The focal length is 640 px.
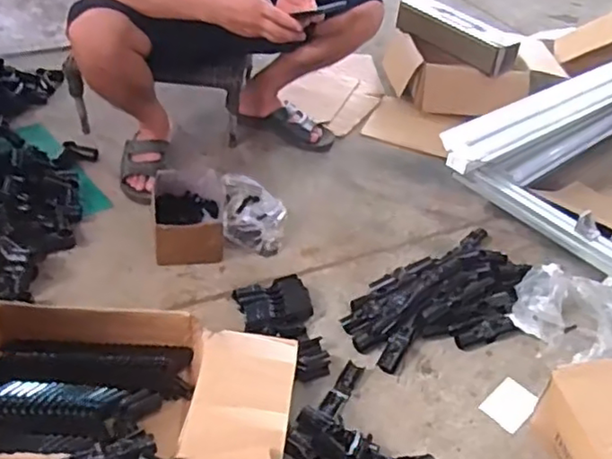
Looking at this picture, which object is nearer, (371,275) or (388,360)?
(388,360)

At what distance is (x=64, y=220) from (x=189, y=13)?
1.621 ft

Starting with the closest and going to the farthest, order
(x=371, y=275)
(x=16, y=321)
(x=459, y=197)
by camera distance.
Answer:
(x=16, y=321), (x=371, y=275), (x=459, y=197)

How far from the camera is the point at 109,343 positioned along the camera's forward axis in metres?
1.046

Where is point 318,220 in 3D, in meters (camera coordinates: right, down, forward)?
(0.027, -0.019, 1.413)

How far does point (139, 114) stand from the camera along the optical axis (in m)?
1.389

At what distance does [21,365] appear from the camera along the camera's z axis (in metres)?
1.011

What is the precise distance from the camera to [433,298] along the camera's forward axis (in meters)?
1.173

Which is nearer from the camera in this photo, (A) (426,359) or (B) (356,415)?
(B) (356,415)

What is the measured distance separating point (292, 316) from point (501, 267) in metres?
0.437

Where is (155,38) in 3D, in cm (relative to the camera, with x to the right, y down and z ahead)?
(-30.8, -39.0, 130.5)

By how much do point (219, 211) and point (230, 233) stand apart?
0.085 meters

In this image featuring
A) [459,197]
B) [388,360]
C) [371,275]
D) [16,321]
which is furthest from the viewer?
[459,197]

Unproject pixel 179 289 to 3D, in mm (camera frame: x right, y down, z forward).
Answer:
(-246, 115, 1234)

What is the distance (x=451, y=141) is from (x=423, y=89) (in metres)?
0.481

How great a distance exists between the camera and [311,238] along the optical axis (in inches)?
54.15

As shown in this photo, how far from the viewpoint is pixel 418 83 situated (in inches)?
70.60

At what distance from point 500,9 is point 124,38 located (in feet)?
5.526

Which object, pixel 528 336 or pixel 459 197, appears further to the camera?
pixel 459 197

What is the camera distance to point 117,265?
125.2cm

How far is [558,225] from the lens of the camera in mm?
1249

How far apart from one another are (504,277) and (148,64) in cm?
83.7

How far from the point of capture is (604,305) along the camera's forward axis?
1.201m
